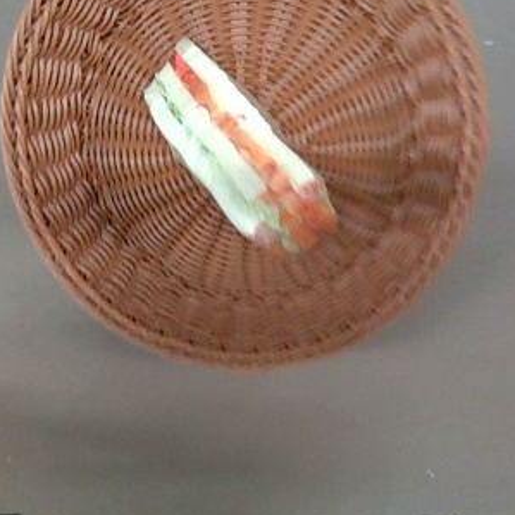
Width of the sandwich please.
5.2 centimeters
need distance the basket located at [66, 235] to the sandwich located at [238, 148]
14.1 centimeters
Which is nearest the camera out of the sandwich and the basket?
the sandwich
